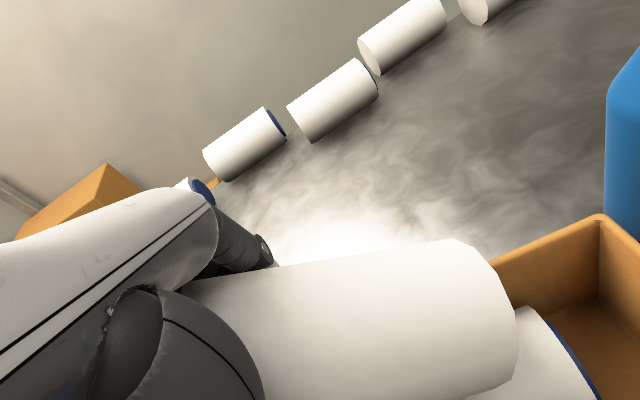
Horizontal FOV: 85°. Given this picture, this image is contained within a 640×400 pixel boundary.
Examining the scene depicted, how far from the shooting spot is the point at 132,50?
1.44 metres

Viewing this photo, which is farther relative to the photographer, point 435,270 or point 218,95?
point 218,95

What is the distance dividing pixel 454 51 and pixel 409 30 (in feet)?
0.32

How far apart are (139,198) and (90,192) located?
5.079 ft

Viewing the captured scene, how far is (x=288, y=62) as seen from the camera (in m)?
1.65

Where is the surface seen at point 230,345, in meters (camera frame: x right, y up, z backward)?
(-0.027, -0.043, -0.105)

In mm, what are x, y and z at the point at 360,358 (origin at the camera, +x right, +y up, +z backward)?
(18, -71, -158)

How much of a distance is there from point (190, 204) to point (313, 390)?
0.10 meters

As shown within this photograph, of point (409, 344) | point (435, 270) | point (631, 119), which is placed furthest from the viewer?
point (631, 119)

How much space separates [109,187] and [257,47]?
880 mm

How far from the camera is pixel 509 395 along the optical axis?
22.4 centimetres

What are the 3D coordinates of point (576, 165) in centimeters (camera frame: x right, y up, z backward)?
(29.3, 3.9, -40.3)

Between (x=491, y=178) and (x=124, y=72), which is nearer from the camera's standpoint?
(x=491, y=178)

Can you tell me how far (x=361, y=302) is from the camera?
0.17 m

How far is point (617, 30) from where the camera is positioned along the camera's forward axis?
1.648 ft

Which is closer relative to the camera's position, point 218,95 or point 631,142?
point 631,142

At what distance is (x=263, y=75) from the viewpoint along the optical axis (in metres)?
1.65

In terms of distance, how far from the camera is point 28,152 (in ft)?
5.01

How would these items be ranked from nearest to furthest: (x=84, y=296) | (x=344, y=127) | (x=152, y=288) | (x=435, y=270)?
(x=84, y=296)
(x=152, y=288)
(x=435, y=270)
(x=344, y=127)

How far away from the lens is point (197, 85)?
5.193 feet

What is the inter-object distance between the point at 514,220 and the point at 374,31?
1.590 ft

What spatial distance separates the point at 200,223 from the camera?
14.5 cm

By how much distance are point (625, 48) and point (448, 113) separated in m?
0.23
